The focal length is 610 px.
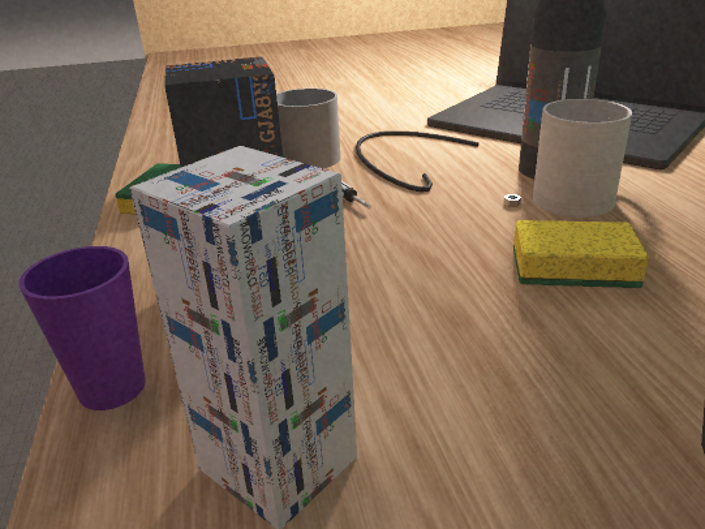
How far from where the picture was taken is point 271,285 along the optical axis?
0.272 m

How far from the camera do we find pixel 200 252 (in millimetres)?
266

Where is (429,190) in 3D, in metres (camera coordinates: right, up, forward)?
(0.091, 0.087, 0.726)

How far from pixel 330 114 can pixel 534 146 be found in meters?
0.255

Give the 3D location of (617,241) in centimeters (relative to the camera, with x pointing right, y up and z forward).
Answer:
(23.2, 2.0, 53.8)

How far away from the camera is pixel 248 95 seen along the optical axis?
0.449 m

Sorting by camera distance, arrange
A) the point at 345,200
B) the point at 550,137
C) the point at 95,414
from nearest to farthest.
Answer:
the point at 95,414, the point at 550,137, the point at 345,200

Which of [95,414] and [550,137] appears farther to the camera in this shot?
[550,137]

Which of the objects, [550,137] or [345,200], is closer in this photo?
[550,137]

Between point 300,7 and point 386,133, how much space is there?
2.709ft

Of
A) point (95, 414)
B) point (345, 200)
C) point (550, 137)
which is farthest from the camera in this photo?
point (345, 200)

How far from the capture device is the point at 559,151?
629mm

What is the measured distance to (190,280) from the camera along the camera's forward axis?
0.282 metres

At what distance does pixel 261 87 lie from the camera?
449mm

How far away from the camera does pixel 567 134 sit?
24.26 inches

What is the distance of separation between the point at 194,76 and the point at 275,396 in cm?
26.6

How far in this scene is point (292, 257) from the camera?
277 mm

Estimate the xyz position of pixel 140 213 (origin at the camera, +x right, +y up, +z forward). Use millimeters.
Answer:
(-99, 24, 287)

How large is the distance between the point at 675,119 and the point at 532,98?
1.010 ft

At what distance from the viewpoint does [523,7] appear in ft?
3.338

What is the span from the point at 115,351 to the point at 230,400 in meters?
0.137

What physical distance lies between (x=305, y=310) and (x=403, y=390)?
16.2cm
